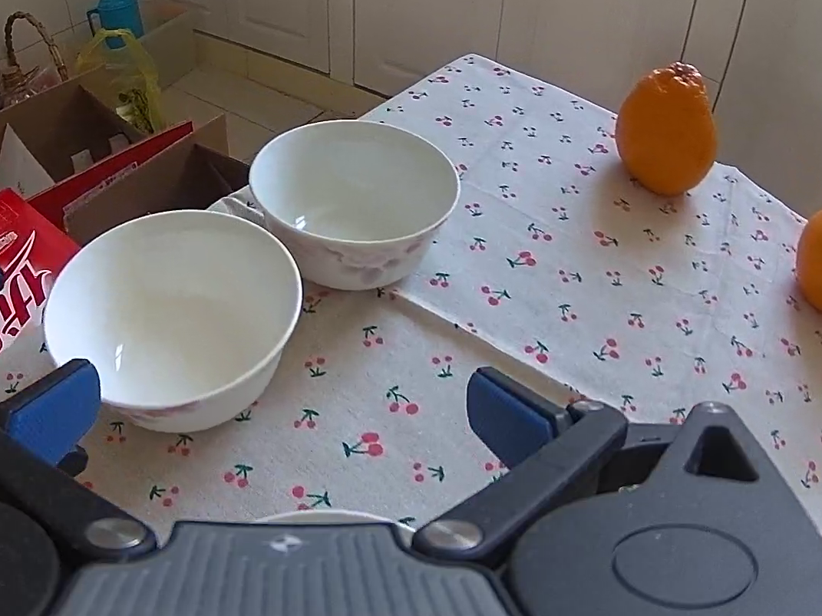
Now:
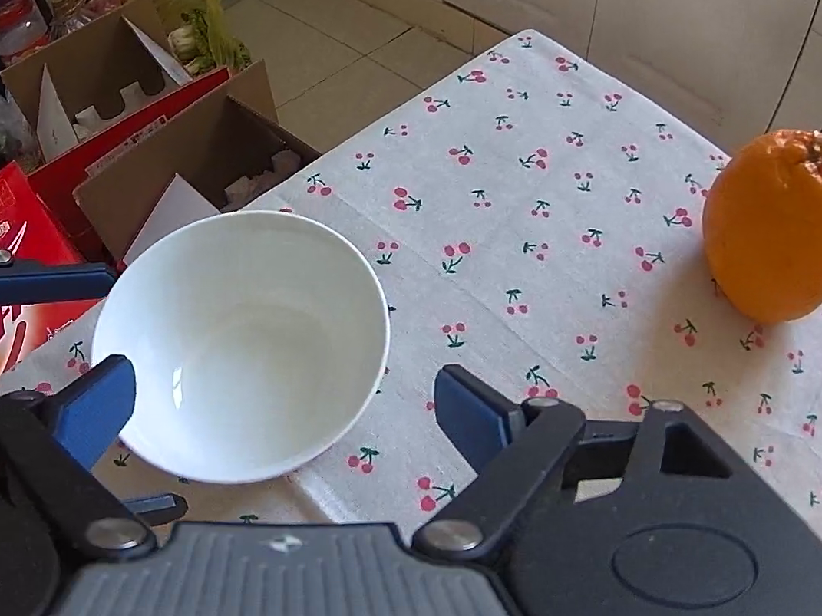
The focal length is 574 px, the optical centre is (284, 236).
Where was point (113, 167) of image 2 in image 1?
[98, 199]
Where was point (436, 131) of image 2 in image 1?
[422, 109]
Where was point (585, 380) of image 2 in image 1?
[565, 230]
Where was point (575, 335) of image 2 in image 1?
[550, 207]
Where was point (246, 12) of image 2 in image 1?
[169, 101]
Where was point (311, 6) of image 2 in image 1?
[230, 95]
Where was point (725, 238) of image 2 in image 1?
[634, 139]
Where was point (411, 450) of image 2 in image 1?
[468, 273]
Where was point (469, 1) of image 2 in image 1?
[378, 83]
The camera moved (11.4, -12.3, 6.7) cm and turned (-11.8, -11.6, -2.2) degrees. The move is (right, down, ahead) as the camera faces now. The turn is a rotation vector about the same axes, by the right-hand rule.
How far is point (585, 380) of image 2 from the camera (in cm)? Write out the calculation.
In image 1: (565, 230)
Lens distortion: too large to triangulate
Depth by eye ≈ 21.8 cm
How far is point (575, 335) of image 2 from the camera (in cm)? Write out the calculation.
In image 1: (550, 207)
Lens distortion: too large to triangulate
Depth by eye ≈ 23.1 cm
